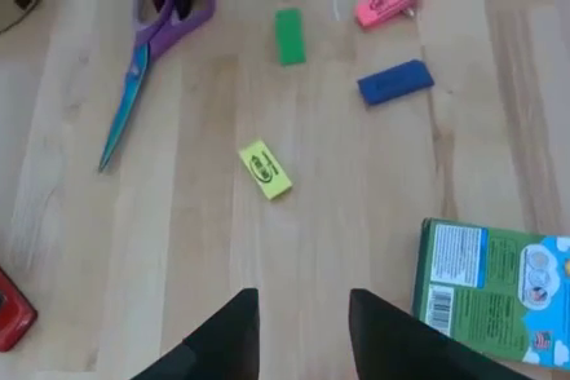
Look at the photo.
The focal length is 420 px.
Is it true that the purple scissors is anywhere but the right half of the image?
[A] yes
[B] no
[A] yes
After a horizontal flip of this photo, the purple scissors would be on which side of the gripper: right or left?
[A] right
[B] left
[A] right
